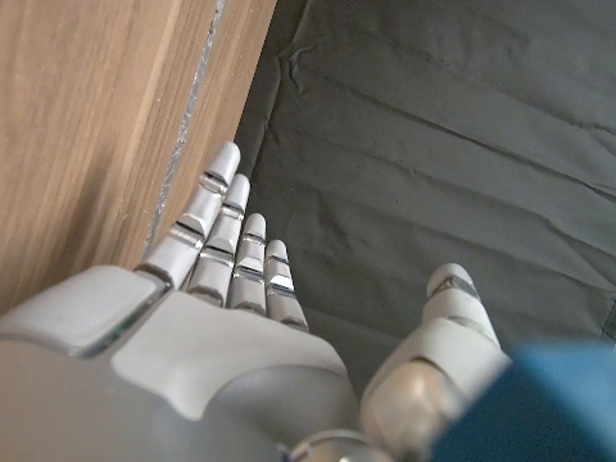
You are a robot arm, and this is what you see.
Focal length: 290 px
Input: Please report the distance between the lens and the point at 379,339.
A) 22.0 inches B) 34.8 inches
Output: A) 22.0 inches
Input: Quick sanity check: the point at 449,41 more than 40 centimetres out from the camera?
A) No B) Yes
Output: B) Yes
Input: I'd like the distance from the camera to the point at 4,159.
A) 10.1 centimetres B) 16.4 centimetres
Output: A) 10.1 centimetres
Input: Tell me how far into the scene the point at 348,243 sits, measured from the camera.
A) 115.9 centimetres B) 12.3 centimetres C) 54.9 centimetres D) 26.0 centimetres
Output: C) 54.9 centimetres
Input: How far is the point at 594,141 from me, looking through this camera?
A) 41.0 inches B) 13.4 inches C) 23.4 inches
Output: C) 23.4 inches
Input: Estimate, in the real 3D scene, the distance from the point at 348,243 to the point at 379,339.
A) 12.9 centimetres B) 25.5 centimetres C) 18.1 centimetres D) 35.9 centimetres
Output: C) 18.1 centimetres
